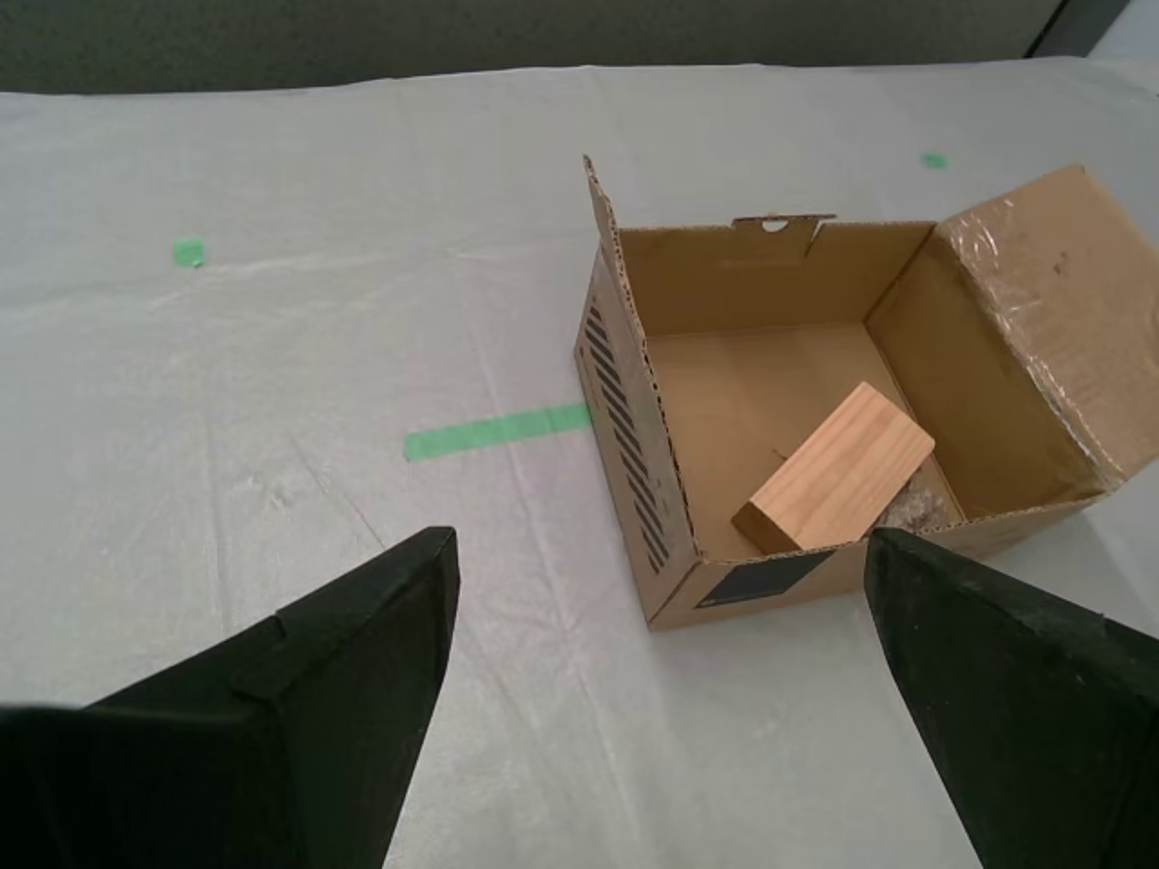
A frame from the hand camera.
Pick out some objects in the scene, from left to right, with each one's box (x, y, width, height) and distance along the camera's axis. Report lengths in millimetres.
- cardboard box: [576, 161, 583, 467]; 407 mm
- wooden block: [733, 382, 201, 172]; 420 mm

